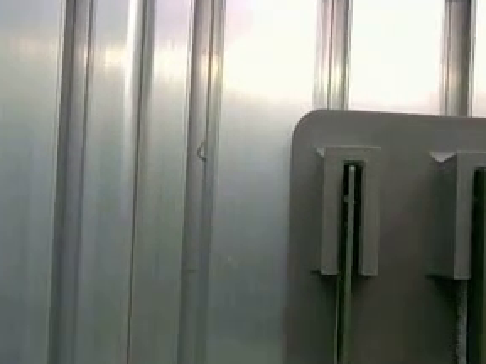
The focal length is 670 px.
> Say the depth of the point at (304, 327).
Somewhere near 19.7 cm.
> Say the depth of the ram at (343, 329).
Somewhere near 17.7 cm.
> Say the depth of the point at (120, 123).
Somewhere near 21.1 cm.
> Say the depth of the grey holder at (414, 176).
Somewhere near 19.9 cm.
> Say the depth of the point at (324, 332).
Somewhere near 19.6 cm.
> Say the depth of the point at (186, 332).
Somewhere near 20.3 cm.
